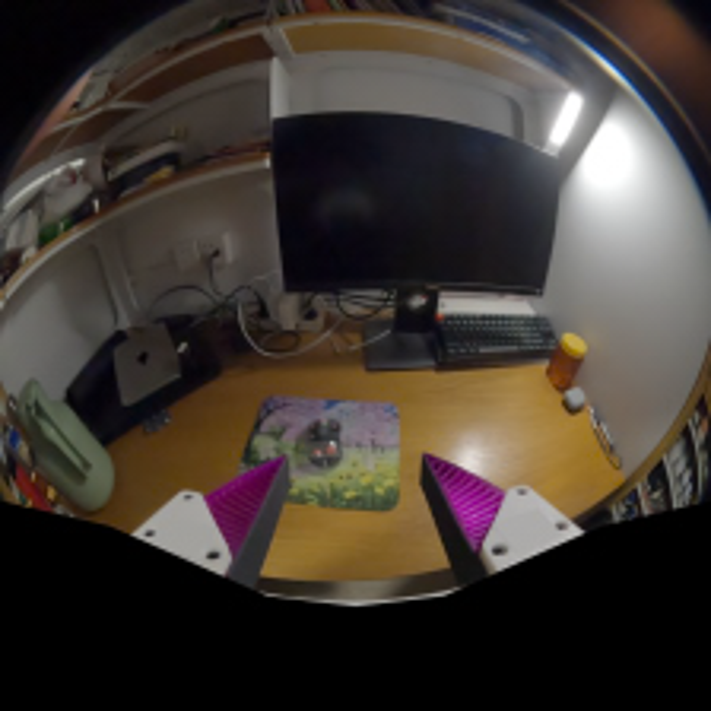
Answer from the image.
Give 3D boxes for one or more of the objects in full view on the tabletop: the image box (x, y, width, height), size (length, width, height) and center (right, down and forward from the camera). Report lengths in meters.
1. colorful floral mouse pad: [238, 397, 162, 114]; [0.264, 0.207, 0.042]; [-0.058, 0.142, 0.439] m

